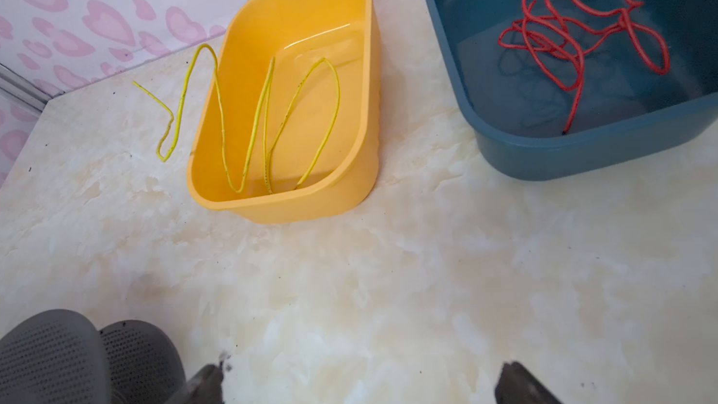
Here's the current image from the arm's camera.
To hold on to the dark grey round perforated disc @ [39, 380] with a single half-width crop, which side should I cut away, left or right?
Right
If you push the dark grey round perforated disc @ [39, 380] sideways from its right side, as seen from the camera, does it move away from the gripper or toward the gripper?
Away from the gripper
